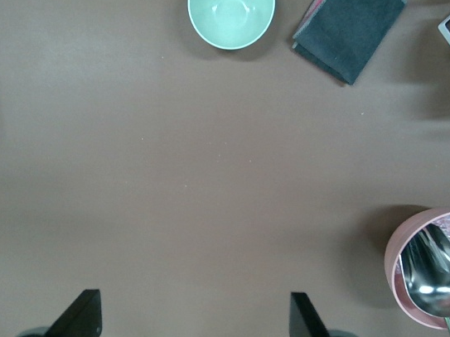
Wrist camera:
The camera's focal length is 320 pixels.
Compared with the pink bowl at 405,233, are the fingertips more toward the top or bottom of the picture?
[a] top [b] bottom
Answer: b
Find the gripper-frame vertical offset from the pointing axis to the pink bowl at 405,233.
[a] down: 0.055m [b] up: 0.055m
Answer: a
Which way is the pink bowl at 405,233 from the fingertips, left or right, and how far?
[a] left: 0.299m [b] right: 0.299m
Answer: b
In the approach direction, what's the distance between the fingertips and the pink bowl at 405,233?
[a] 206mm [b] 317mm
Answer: b
